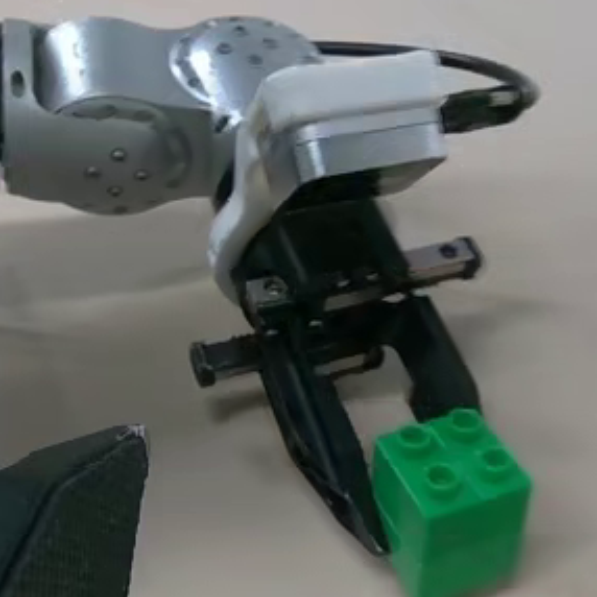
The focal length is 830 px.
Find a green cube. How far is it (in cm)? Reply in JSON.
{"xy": [449, 487], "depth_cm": 20.1}
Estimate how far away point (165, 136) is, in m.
0.27
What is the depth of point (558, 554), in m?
0.23
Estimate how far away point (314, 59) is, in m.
0.28
